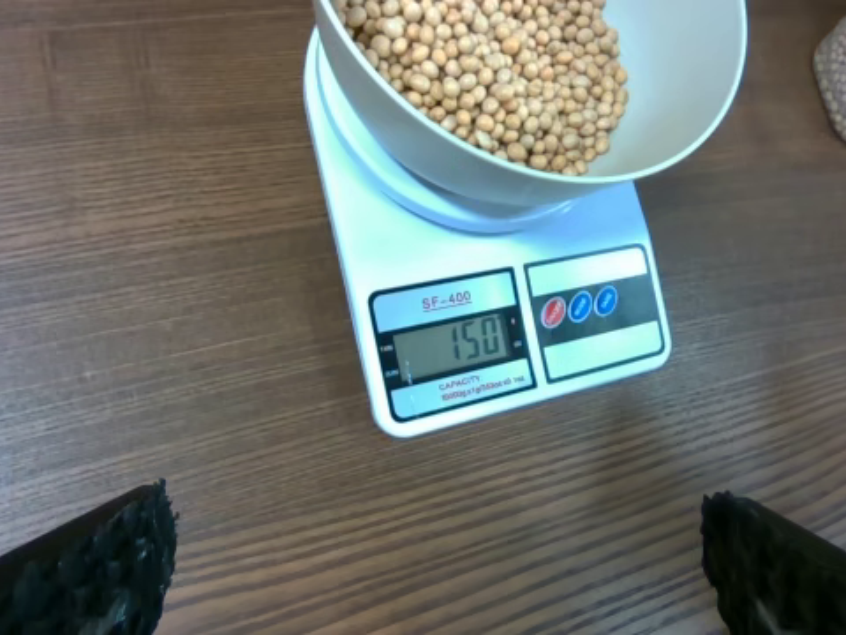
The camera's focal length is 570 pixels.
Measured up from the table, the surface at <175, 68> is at 0.0 cm.
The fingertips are 15.7 cm off the table.
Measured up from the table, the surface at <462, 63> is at 6.3 cm.
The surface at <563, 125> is 5.0 cm above the table.
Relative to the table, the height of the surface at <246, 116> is 0.0 cm.
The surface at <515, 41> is 6.2 cm above the table.
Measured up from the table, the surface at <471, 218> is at 3.8 cm.
